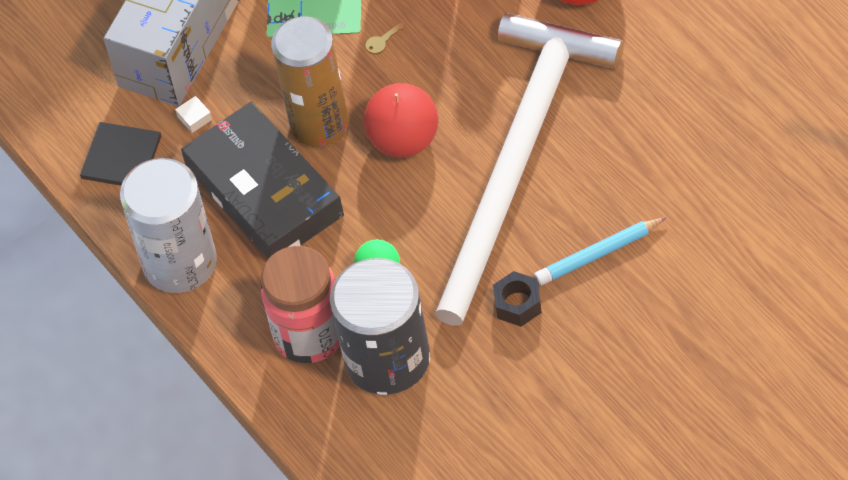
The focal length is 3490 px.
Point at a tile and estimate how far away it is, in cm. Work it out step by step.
Position in the image: (118, 152)
Endpoints: (89, 150), (147, 160)
Span in the image = sqrt((147 - 89)^2 + (160 - 150)^2) = 59 px
Actual span: about 5.4 cm
Depth = focal length * actual span / span in the image = 3490 * 5.4 / 59 = 319.4 cm
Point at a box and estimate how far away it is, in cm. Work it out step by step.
Position in the image: (262, 181)
Endpoints: (213, 127), (312, 237)
Span in the image = sqrt((312 - 213)^2 + (237 - 127)^2) = 148 px
Actual span: about 13.7 cm
Depth = focal length * actual span / span in the image = 3490 * 13.7 / 148 = 323.1 cm
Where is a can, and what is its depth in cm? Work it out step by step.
Position in the image: (380, 326)
Endpoints: (338, 335), (423, 317)
Span in the image = sqrt((423 - 338)^2 + (335 - 317)^2) = 87 px
Actual span: about 7.2 cm
Depth = focal length * actual span / span in the image = 3490 * 7.2 / 87 = 288.8 cm
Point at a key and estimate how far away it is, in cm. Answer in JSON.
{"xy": [381, 41], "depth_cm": 315.4}
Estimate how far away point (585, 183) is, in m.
3.06
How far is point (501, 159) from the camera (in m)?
3.05
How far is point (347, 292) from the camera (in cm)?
289.1
